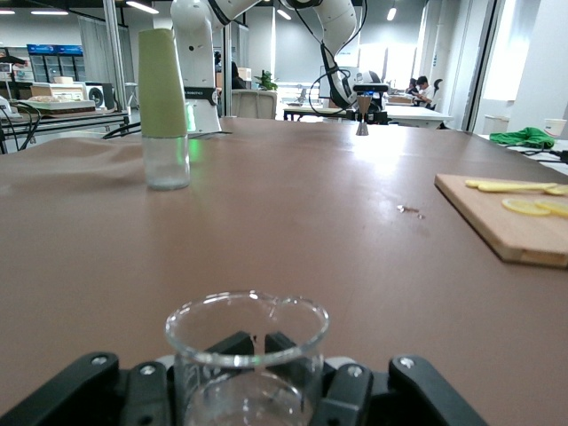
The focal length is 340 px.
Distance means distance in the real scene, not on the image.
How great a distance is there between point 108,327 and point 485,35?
5.748 feet

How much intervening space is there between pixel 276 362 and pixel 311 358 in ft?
0.04

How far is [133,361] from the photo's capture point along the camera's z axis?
21.2 centimetres

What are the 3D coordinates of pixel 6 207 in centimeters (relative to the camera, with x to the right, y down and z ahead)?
(-37.0, -1.0, 45.0)

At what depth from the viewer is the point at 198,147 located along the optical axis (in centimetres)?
90.6

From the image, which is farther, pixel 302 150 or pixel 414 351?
pixel 302 150

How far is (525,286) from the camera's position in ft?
1.03

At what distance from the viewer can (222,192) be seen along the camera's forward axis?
550 mm

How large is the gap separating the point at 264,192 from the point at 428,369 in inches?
18.47

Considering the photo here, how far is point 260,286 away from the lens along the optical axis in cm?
29.8

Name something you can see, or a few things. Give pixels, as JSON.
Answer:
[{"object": "small clear glass beaker", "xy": [247, 356]}]

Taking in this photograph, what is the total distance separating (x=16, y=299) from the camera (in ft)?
0.87

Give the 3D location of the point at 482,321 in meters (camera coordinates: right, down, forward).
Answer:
(0.152, 0.083, 0.264)

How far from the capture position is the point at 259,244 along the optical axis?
37.8cm

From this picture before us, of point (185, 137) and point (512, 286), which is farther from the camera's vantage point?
point (185, 137)

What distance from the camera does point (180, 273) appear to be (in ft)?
1.02

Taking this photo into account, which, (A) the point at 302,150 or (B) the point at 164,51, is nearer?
(B) the point at 164,51

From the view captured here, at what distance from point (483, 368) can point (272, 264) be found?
18.9cm
